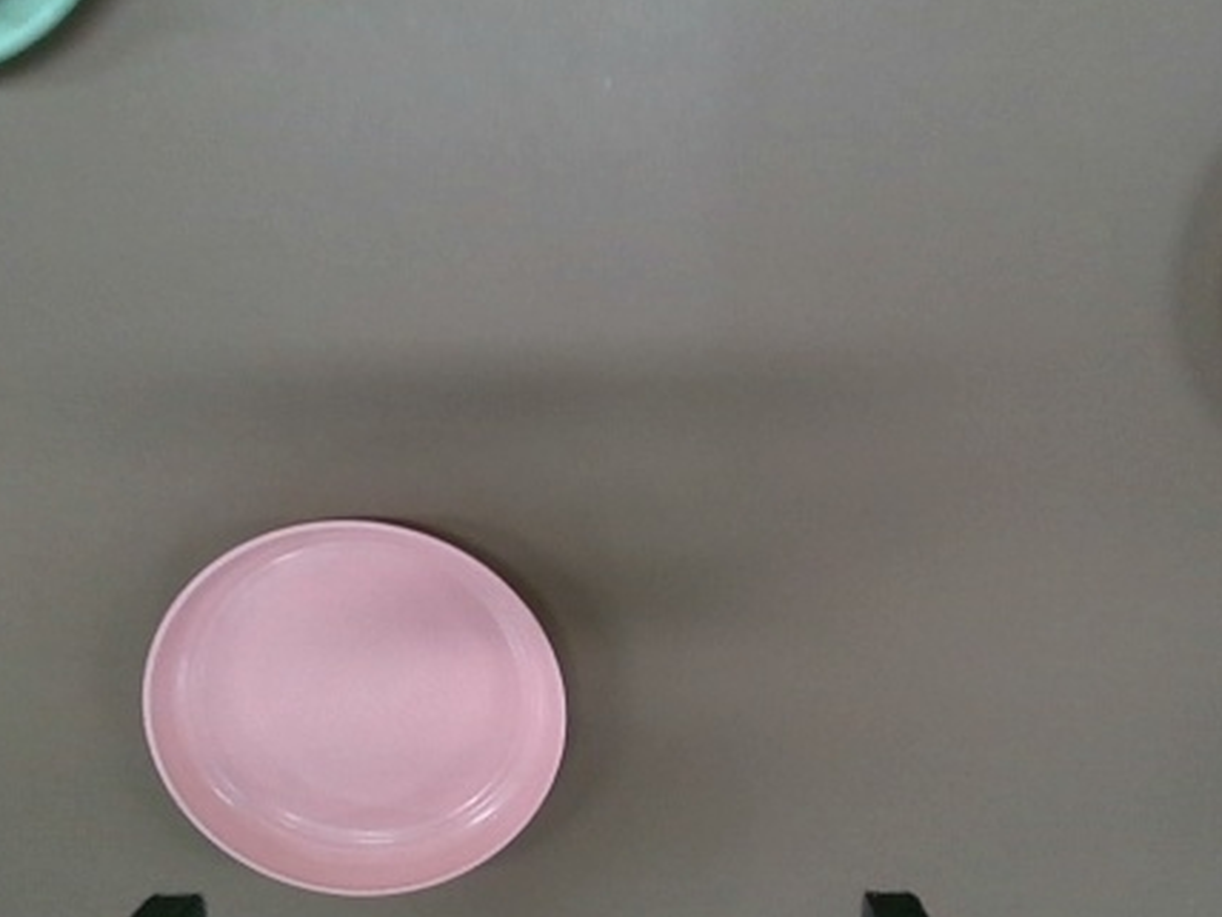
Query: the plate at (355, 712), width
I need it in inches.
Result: Somewhere near 7.7in.
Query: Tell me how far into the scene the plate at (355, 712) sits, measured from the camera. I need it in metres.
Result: The camera is 0.547m from the plate at (355, 712).
